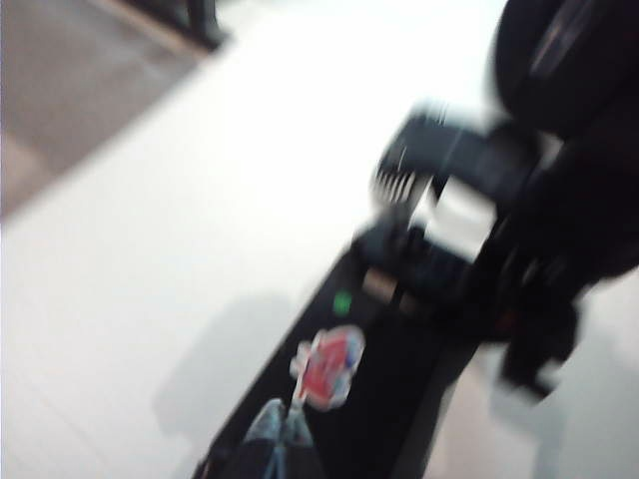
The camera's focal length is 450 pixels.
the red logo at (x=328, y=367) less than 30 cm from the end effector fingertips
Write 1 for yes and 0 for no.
1
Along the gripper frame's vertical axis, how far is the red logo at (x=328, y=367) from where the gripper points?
down 10.0 cm
